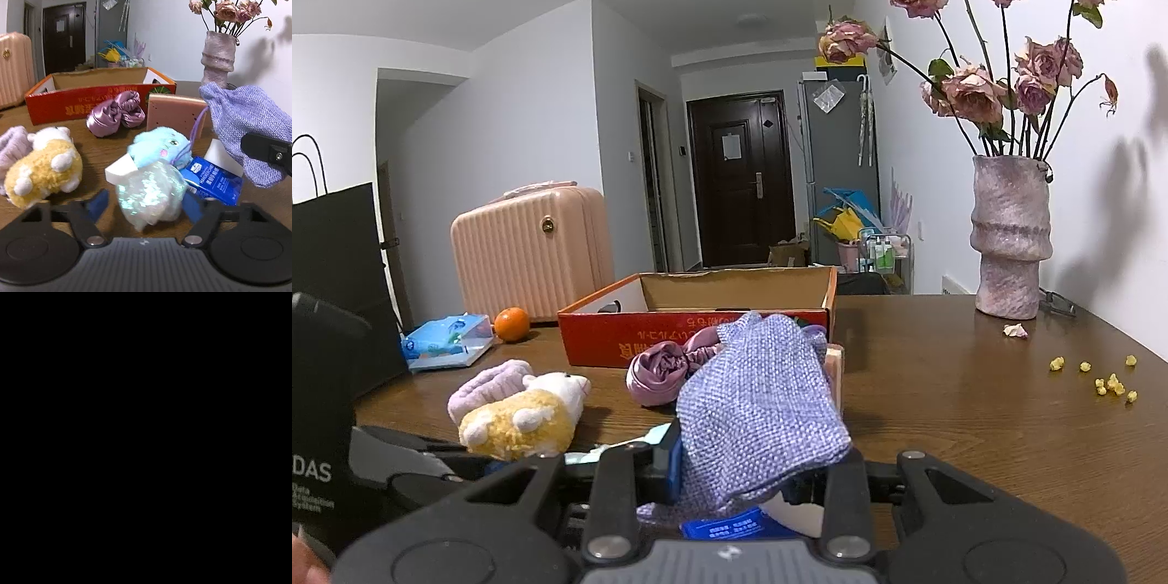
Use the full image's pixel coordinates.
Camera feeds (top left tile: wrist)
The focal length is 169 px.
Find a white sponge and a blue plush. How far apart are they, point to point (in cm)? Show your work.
White sponge: pixel (119, 170), depth ≈ 19.6 cm
Blue plush: pixel (159, 146), depth ≈ 21.4 cm
Offset across the image ≈ 5.7 cm
Depth offset = 21.4 - 19.6 = 1.8 cm
Total distance = √(offset across the image² + depth offset²) = √(5.7² + 1.8²) = 6.0 cm
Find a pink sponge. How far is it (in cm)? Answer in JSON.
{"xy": [175, 112], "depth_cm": 27.1}
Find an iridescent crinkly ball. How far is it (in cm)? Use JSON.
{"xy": [150, 193], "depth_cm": 12.9}
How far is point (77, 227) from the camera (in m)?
0.07
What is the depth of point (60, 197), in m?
0.18
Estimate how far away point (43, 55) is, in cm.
339.7
